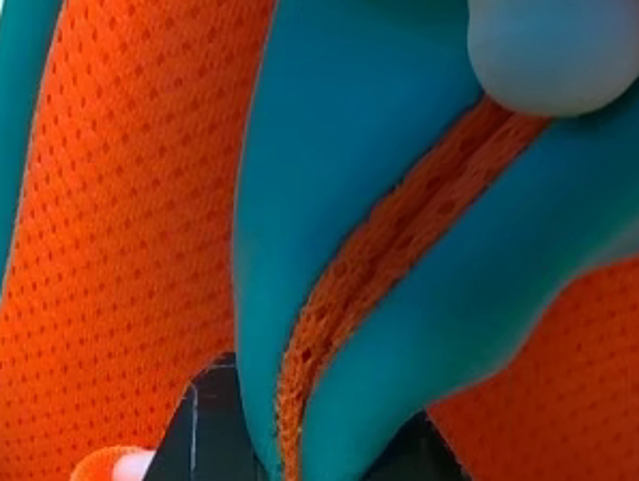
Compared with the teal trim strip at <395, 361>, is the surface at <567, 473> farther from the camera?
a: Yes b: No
a: Yes
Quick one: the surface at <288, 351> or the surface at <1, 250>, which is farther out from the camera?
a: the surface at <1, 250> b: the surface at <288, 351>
a: the surface at <1, 250>
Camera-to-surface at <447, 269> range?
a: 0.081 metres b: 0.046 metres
a: 0.081 metres
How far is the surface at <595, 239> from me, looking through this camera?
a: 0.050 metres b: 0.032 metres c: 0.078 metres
c: 0.078 metres
